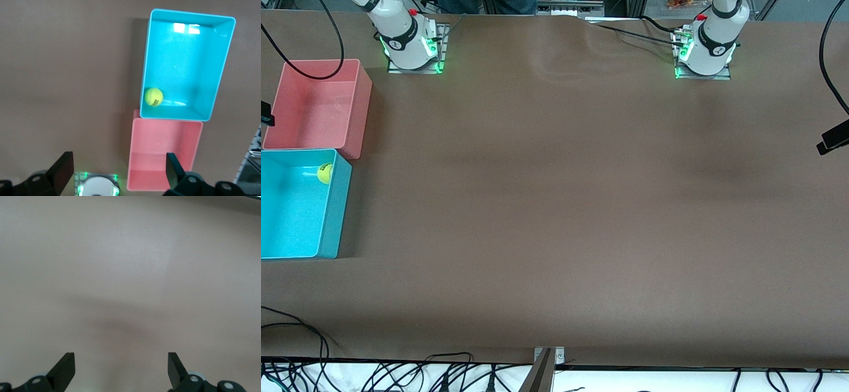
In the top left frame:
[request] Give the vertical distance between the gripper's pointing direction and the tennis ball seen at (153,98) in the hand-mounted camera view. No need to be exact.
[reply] Offset is 2 cm up.
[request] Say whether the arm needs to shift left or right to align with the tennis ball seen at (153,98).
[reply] Right.
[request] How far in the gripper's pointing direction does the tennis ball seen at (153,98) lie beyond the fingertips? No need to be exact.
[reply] Still 38 cm.
